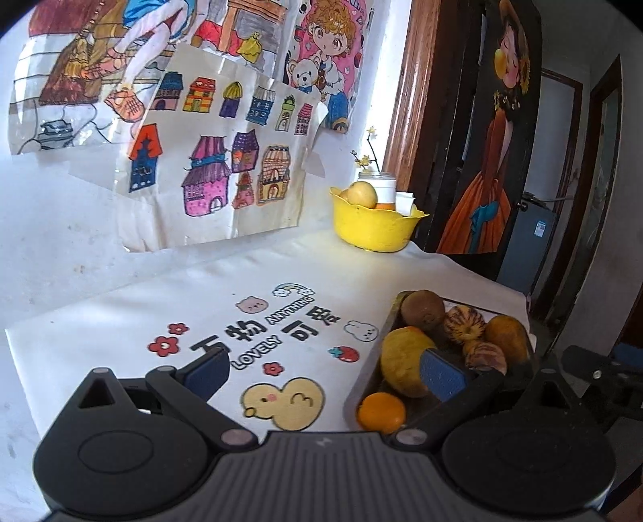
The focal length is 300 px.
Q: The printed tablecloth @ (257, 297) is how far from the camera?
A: ~0.366 m
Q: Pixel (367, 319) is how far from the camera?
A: ~0.370 m
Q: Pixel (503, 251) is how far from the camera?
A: ~1.390 m
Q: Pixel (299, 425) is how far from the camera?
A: ~0.204 m
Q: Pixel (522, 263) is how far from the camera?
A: ~1.631 m
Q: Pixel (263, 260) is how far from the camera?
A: ~0.470 m
